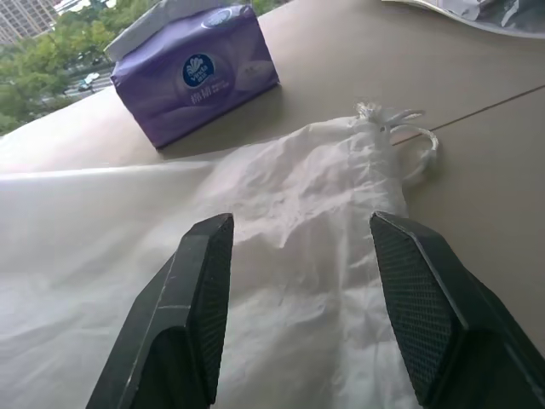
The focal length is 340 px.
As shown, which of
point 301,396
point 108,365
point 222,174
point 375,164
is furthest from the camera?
point 222,174

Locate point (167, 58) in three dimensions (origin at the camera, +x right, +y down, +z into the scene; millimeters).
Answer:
(-74, -105, 236)

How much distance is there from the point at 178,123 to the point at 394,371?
23.1cm

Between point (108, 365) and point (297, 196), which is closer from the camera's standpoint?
point (108, 365)

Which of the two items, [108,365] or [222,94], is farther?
[222,94]

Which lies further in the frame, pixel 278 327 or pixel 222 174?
pixel 222 174

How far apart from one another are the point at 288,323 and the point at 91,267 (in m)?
0.121

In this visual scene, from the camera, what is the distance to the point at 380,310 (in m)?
0.099

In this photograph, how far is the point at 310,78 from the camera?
263 mm

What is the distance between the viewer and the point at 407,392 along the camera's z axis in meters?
0.076

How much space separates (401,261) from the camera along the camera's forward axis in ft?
0.271

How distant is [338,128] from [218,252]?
115 millimetres

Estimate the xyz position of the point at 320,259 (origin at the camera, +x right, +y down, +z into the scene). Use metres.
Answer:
(0.018, 0.019, 0.123)

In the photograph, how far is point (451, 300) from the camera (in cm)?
6.1

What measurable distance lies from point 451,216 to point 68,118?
0.469 meters

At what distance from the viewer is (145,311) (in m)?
0.063

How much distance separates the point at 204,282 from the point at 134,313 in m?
0.014

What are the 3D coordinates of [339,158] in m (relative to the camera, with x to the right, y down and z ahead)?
(0.031, -0.022, 0.156)

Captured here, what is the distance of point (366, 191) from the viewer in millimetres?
135

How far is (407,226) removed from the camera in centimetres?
8.6

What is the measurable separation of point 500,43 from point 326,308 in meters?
0.199

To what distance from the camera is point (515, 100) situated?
0.163 metres

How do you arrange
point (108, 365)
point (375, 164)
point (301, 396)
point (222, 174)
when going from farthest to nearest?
point (222, 174), point (375, 164), point (301, 396), point (108, 365)
